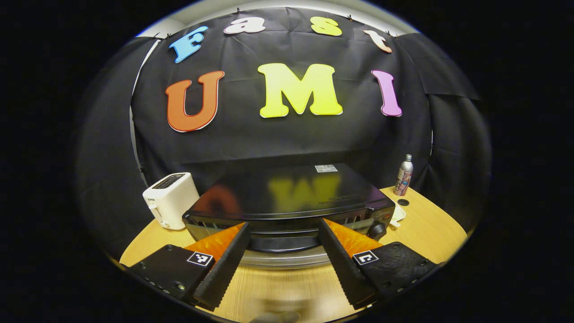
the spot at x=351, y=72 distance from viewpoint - 481 millimeters
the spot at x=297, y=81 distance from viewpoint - 479 millimeters
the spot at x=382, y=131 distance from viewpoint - 542 millimeters
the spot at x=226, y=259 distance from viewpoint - 74 millimeters
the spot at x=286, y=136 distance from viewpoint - 518 millimeters
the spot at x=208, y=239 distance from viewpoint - 95 millimeters
